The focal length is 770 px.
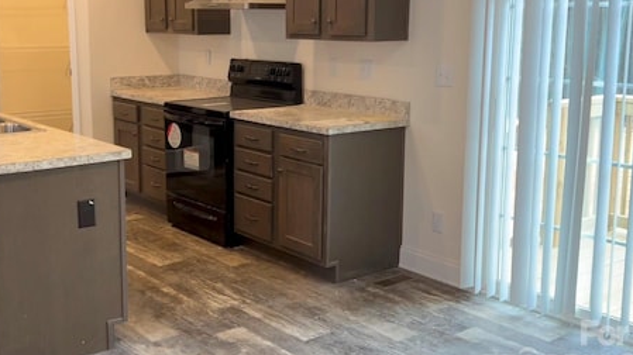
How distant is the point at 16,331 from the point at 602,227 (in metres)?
2.60

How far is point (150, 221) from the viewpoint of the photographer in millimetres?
5606

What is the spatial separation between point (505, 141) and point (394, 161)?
2.45ft

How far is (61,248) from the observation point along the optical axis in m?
3.18

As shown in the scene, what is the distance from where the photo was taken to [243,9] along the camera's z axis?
16.8 feet

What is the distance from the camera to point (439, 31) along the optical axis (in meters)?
4.24

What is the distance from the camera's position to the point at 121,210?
333cm

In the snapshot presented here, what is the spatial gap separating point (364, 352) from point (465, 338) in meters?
0.51

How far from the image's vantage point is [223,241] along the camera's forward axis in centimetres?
496

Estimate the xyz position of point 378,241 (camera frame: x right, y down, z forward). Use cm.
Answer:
(36, 37, 452)

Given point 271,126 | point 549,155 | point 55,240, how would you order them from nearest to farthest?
1. point 55,240
2. point 549,155
3. point 271,126

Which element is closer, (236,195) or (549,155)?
(549,155)

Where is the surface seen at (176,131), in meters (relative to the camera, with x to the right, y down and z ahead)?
(-0.96, -0.32, 5.23)

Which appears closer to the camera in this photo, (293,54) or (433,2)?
(433,2)

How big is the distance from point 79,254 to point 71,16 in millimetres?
3328

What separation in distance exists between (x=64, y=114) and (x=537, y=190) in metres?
5.64

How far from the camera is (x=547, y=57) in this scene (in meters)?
3.68

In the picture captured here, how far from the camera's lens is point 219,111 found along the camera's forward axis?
4844 millimetres

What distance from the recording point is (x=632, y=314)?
140 inches

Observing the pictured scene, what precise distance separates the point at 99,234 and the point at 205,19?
283cm

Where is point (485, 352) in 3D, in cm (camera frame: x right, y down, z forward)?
(75, 78, 348)

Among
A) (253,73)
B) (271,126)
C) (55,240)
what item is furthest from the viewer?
(253,73)

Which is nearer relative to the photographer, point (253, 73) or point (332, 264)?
point (332, 264)
